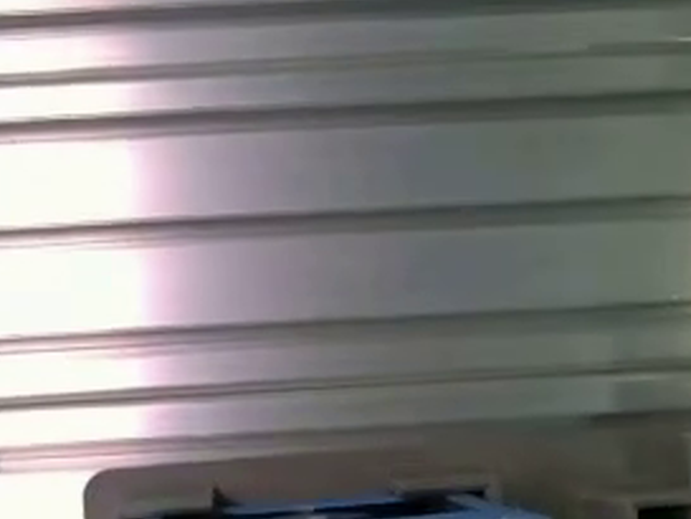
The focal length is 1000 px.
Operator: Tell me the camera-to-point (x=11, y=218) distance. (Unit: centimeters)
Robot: 36.3
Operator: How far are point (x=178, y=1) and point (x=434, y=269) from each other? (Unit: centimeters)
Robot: 13.7
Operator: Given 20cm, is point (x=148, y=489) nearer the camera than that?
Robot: no
